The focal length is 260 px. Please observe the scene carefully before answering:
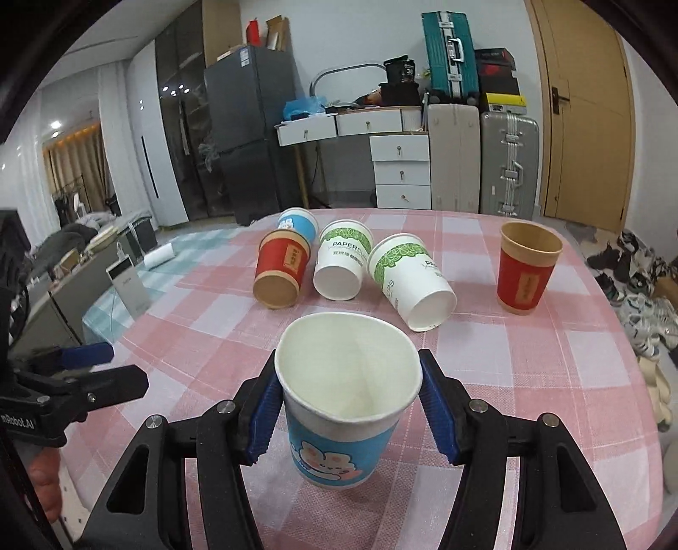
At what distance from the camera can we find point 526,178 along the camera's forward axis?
1.240 m

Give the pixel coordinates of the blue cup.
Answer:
(345, 402)

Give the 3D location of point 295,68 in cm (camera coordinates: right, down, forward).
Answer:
(-45.2, -196.1, 165.3)

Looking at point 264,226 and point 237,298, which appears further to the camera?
point 264,226

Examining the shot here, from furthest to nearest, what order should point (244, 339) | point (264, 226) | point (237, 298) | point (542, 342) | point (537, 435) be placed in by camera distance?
point (264, 226)
point (237, 298)
point (244, 339)
point (542, 342)
point (537, 435)

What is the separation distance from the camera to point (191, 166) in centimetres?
223.4

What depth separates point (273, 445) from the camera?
16.4 centimetres

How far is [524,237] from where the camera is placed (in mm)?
248

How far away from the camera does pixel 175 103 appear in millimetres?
1782

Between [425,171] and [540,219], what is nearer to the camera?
[425,171]

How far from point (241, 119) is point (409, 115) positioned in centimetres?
128.7

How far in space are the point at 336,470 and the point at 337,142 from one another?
237.0 centimetres

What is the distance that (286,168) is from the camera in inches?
76.19

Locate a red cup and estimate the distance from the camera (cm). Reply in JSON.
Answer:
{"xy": [525, 270], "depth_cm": 21.8}

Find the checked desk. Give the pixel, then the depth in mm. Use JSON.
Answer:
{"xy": [529, 380], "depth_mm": 175}

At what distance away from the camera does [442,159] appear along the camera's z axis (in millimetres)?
1443

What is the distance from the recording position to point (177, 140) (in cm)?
206.6

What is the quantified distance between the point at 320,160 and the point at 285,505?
2.447m

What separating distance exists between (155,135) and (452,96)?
312.5cm

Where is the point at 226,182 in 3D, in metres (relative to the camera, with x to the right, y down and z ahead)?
(-1.080, -0.958, 2.035)
